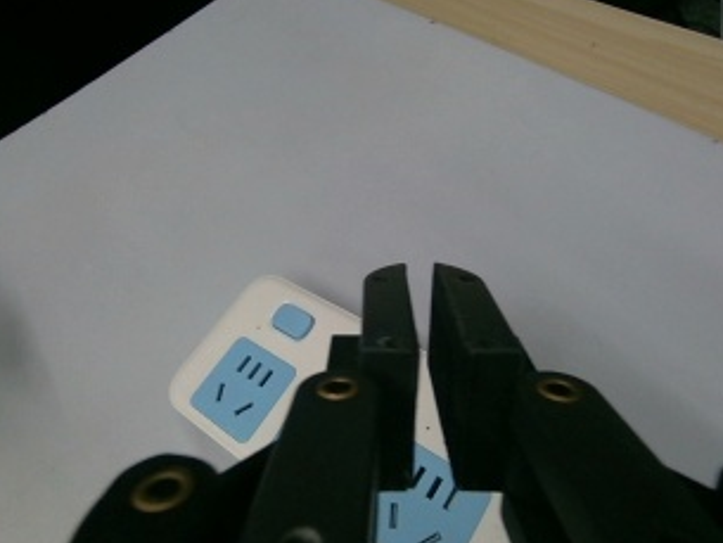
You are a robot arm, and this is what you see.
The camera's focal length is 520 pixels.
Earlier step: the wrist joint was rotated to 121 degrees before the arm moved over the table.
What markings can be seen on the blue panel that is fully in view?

It has several narrow dark slots, some parallel and some set at an angle.

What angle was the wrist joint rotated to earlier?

The wrist joint was rotated to 121 degrees.

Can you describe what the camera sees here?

Two dark gripper fingers reach into the view from the bottom, above a white power strip with blue socket panels. The power strip lies on a plain, pale grey surface. A light wooden edge runs across the upper right, and the upper left corner is black.

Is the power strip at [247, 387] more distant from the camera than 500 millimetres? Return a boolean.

False

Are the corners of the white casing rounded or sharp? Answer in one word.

Rounded

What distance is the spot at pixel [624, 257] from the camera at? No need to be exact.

About 224 millimetres.

